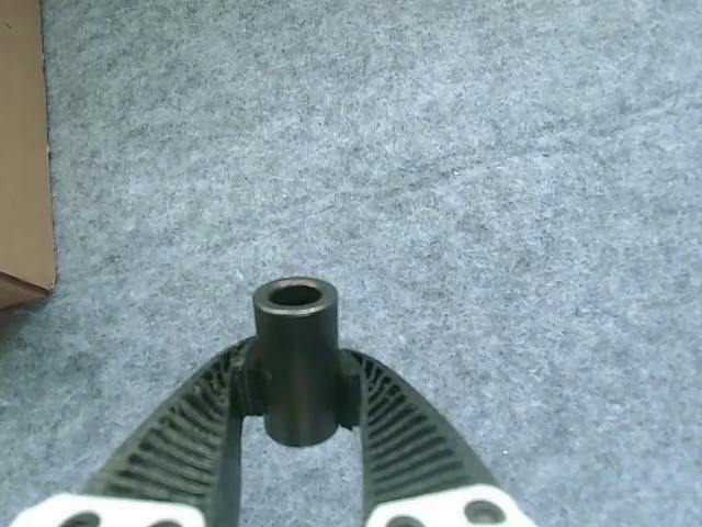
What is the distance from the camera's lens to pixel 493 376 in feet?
0.529

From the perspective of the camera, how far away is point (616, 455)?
0.488 ft

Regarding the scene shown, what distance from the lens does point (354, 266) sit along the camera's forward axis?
0.588 ft

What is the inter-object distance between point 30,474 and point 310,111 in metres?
0.166

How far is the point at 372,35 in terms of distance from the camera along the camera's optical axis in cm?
20.9

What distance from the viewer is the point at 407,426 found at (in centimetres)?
9.4

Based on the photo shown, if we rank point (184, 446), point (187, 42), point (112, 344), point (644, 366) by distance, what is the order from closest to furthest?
point (184, 446), point (644, 366), point (112, 344), point (187, 42)

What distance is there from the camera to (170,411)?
0.095m

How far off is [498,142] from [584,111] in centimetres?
3.3

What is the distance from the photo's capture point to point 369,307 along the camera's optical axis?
0.174 m

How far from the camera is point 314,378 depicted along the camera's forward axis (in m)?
0.108

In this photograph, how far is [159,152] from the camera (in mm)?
205

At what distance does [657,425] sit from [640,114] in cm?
10.8

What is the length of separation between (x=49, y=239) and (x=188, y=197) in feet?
0.185

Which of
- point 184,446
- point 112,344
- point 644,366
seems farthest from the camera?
point 112,344

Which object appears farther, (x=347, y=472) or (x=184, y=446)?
(x=347, y=472)

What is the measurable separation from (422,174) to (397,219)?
20 mm

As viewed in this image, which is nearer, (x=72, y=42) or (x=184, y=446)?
(x=184, y=446)

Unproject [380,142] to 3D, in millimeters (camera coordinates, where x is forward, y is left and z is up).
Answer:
(194, -14, 43)

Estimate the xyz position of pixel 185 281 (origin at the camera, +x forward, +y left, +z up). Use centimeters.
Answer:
(18.5, 5.8, -1.0)

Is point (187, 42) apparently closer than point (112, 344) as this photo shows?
No

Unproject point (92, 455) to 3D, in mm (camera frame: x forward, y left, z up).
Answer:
(170, 85, -68)

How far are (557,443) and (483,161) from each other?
0.322 ft
